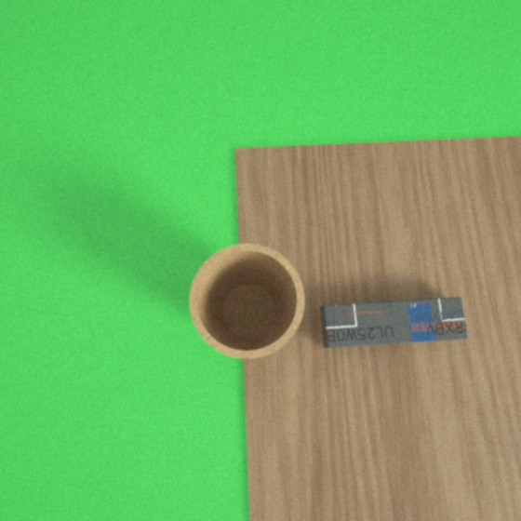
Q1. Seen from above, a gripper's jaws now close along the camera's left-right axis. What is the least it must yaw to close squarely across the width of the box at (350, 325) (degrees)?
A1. 84 degrees.

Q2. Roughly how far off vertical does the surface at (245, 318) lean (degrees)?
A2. 90 degrees.

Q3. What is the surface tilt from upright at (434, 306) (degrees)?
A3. 90 degrees.

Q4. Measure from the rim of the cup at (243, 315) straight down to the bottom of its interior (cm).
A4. 7.3 centimetres.

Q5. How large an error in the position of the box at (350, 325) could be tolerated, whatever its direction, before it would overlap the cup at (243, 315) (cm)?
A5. 2.6 centimetres.

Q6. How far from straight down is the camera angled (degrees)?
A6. 12 degrees.

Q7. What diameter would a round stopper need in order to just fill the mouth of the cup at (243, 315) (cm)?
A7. 5.4 centimetres.

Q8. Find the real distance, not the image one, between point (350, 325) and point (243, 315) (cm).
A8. 7.4 centimetres.

